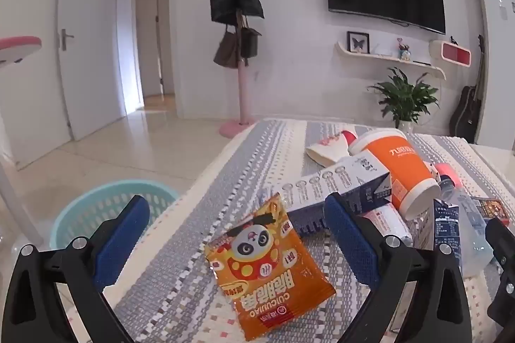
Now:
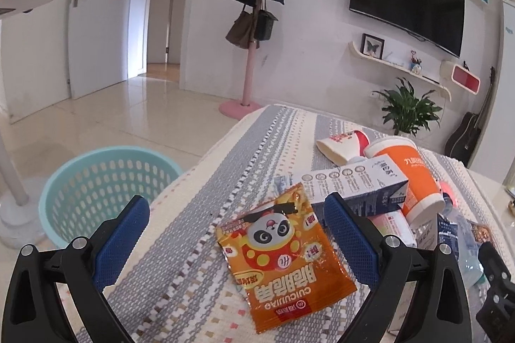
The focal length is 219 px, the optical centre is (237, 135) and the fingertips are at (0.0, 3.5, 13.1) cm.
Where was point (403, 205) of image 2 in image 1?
[392, 198]
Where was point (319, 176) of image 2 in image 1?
[299, 184]
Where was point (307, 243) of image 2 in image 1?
[284, 251]
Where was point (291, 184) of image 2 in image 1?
[271, 195]
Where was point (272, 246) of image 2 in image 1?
[254, 256]
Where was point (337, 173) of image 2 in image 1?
[317, 177]
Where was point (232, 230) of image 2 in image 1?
[218, 245]
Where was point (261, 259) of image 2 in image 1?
[245, 270]
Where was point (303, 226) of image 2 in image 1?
[280, 234]
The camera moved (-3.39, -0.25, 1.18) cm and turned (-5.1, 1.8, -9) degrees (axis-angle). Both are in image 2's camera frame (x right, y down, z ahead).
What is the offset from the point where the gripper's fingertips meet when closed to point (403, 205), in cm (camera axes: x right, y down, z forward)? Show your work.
Same point in image 1: (392, 198)
Lens distortion: too large to triangulate
Depth ≈ 17.6 cm
Right of the camera ≈ 18.0 cm
Down from the camera ≈ 7.6 cm
From the fingertips = (right, down, depth) - fingertips = (18.0, 7.6, 17.6) - (0.0, 3.5, 13.1) = (18.0, 4.1, 4.5) cm
Between the fingers? no
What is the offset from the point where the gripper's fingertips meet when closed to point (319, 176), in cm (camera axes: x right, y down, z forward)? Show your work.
Same point in image 1: (299, 184)
Lens distortion: too large to triangulate
Depth ≈ 21.1 cm
Right of the camera ≈ 8.4 cm
Down from the camera ≈ 4.2 cm
From the fingertips = (right, down, depth) - fingertips = (8.4, 4.2, 21.1) - (0.0, 3.5, 13.1) = (8.4, 0.7, 8.0) cm
Between the fingers? no
